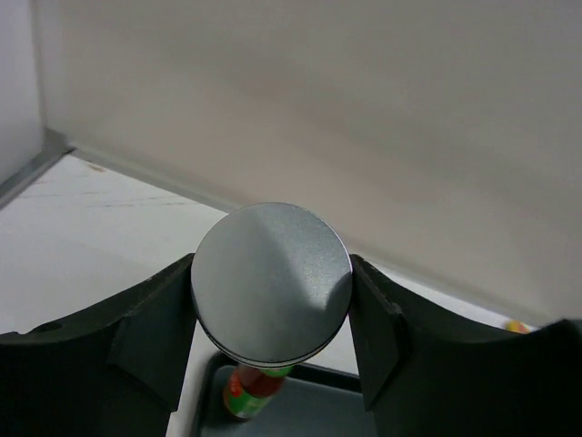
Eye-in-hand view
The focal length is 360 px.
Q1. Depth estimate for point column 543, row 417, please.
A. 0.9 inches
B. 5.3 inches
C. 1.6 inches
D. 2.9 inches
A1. C

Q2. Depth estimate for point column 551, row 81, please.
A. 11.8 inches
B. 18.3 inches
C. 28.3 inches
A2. B

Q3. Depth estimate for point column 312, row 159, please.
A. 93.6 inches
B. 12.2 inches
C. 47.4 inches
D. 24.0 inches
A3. D

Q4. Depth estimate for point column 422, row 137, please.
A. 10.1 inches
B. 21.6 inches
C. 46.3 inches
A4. B

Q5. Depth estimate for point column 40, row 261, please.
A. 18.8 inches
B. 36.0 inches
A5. A

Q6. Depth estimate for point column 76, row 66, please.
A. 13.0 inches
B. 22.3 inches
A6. B

